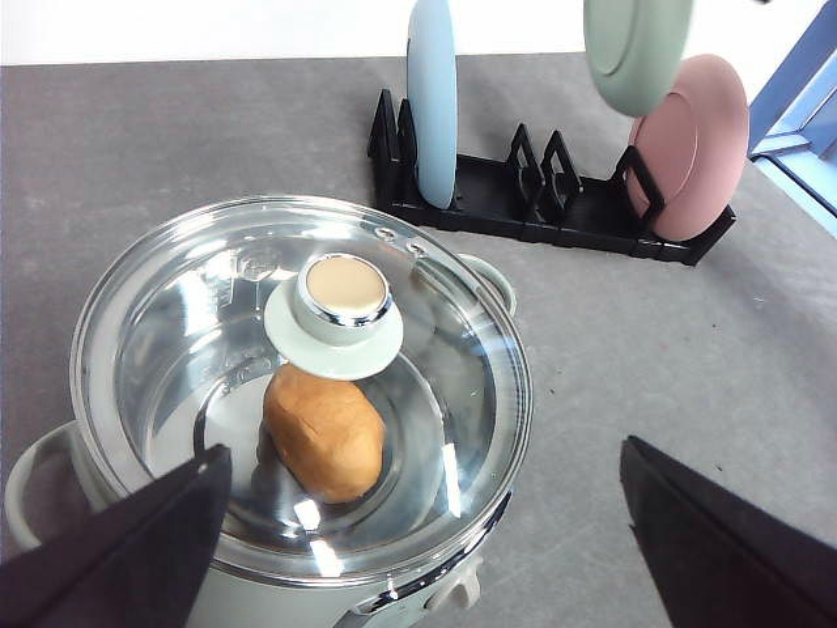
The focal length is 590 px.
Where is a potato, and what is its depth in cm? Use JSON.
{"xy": [323, 424], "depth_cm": 34.4}
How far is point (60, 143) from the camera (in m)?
0.561
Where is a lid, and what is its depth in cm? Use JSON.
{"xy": [175, 360], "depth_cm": 37.1}
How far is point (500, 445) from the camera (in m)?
0.344
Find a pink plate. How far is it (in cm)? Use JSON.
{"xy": [689, 140], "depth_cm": 62.1}
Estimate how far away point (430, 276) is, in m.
0.397
